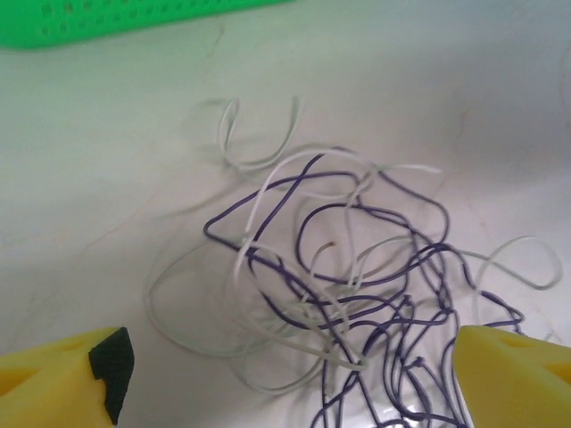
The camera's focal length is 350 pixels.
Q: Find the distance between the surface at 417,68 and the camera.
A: Estimated at 233 mm.
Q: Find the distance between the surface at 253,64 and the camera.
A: Estimated at 192 mm.
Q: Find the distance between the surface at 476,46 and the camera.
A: Estimated at 262 mm.
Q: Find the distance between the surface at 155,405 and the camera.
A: Estimated at 130 mm.
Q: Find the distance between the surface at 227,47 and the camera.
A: Estimated at 190 mm.
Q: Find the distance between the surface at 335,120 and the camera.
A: Estimated at 198 mm.
